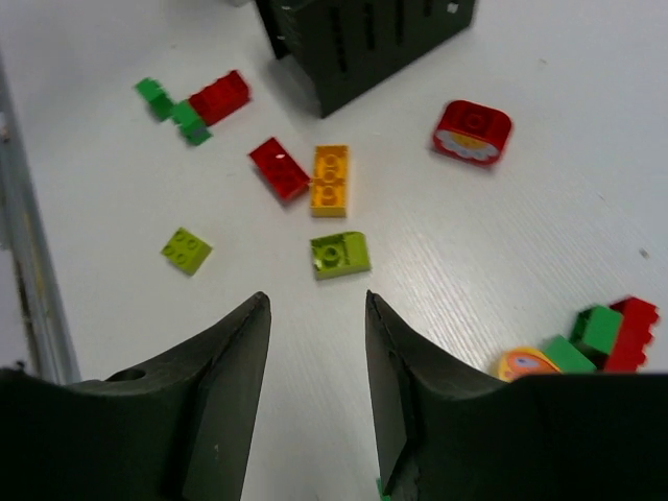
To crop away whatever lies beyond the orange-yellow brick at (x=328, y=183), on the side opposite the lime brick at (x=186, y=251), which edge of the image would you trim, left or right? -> right
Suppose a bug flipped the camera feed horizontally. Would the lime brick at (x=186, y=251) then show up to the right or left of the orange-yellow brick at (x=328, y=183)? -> right
